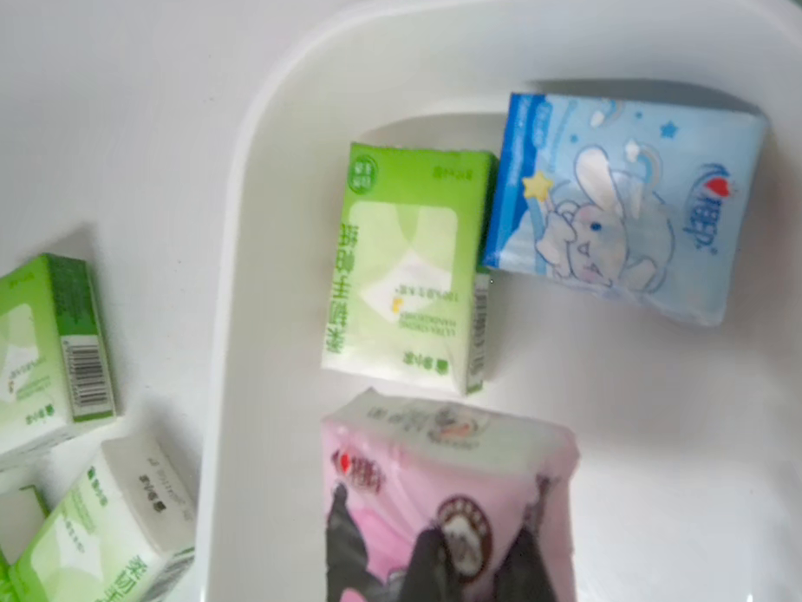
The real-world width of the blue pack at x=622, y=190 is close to 2.7 in.
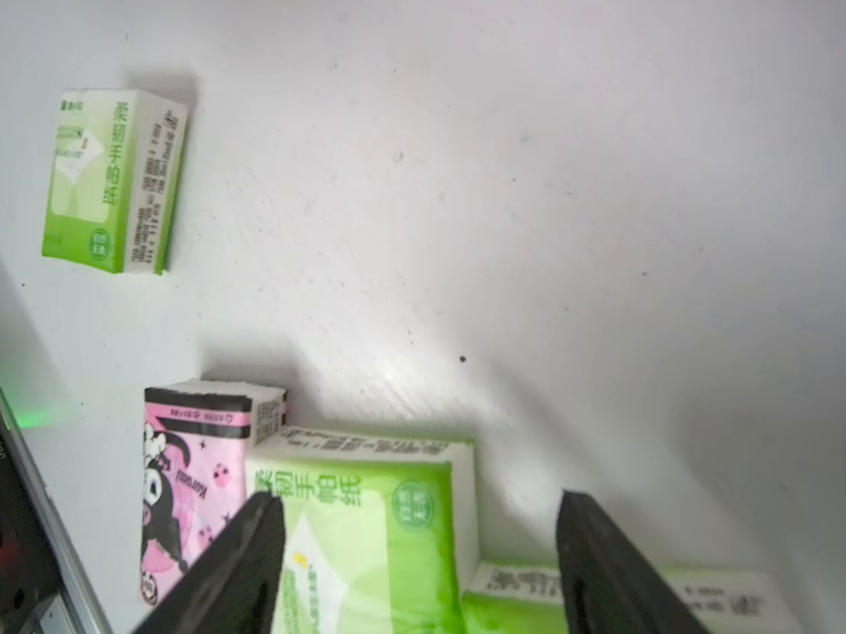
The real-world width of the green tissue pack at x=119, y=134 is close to 2.1 in.
